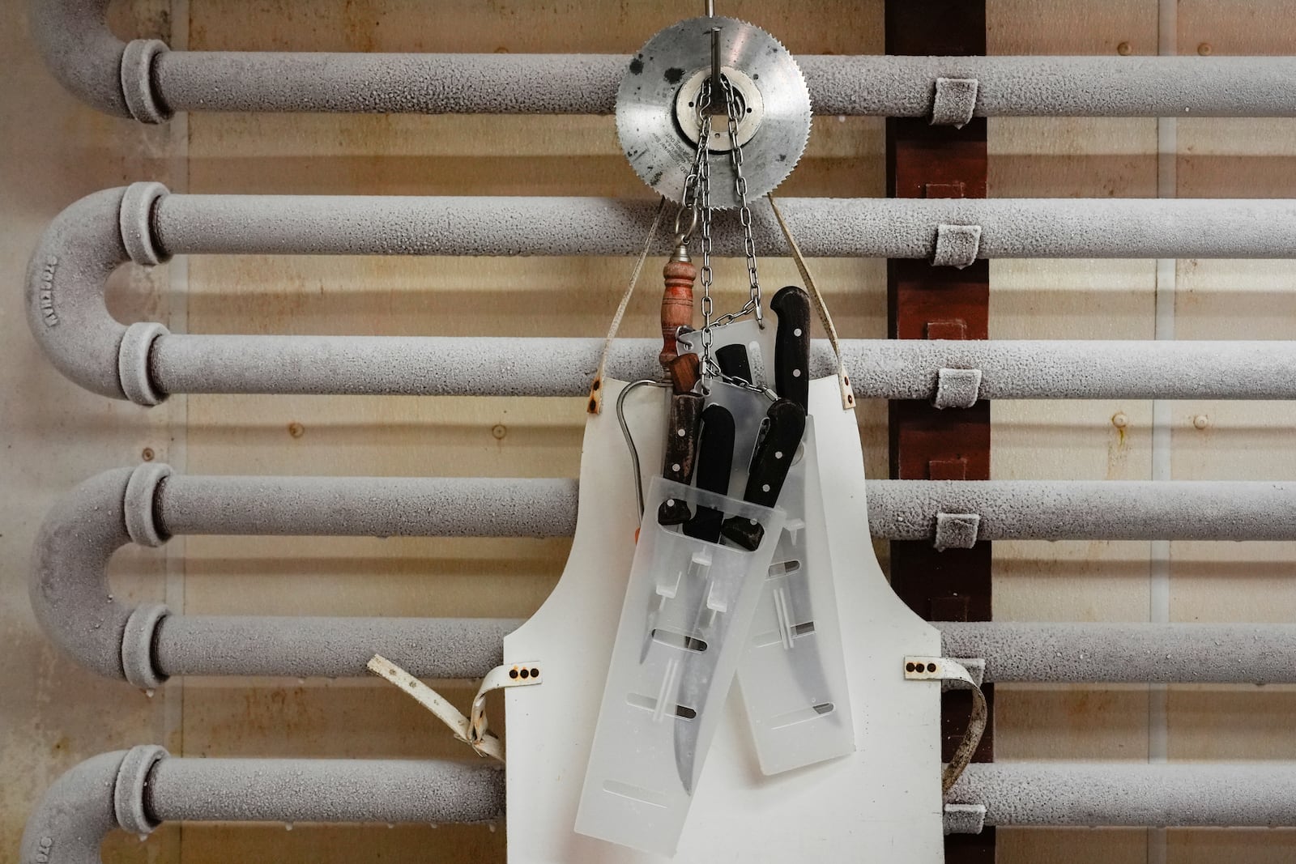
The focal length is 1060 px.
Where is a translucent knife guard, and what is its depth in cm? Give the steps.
Location: (790, 597)
Endpoints: (751, 321), (809, 764)
Apparent size = √((809 − 751)² + (764 − 321)²) = 447 px
True size ≈ 43.0 cm
Distance = focal length × true size / apparent size = 1060 × 43.0 / 447 = 102.0 cm
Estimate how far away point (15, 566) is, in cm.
122.2
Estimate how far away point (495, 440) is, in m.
1.242
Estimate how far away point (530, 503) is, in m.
1.092
